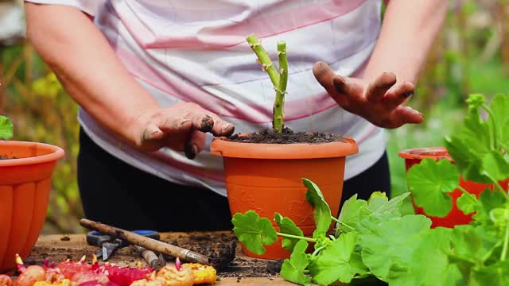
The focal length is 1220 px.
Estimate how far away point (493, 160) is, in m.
1.234
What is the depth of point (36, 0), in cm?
169.6
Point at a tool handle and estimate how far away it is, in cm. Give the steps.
Position in the image: (146, 242)
Edges: (79, 222), (208, 261)
Apparent size = √((208 − 79)² + (261 − 222)²) = 135 px
Real size ≈ 16.8 cm
Distance from the camera = focal length × real size ÷ apparent size = 1220 × 16.8 ÷ 135 = 151.8 cm
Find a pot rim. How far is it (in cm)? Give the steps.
Position in the image: (283, 150)
Edges: (210, 150), (358, 150)
Apparent size = 358 − 210 = 148 px
Real size ≈ 18.4 cm
Distance from the camera = focal length × real size ÷ apparent size = 1220 × 18.4 ÷ 148 = 151.7 cm
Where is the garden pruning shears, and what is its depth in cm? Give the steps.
Position in the image: (113, 242)
Edges: (89, 244), (160, 235)
Apparent size = √((160 − 89)² + (244 − 235)²) = 72 px
Real size ≈ 9.2 cm
Distance from the camera = focal length × real size ÷ apparent size = 1220 × 9.2 ÷ 72 = 155.9 cm
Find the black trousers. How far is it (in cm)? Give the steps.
Position in the image: (169, 199)
Edges: (80, 194), (388, 194)
Apparent size = 388 − 80 = 308 px
Real size ≈ 46.0 cm
Distance from the camera = focal length × real size ÷ apparent size = 1220 × 46.0 ÷ 308 = 182.2 cm
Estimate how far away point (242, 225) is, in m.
1.461
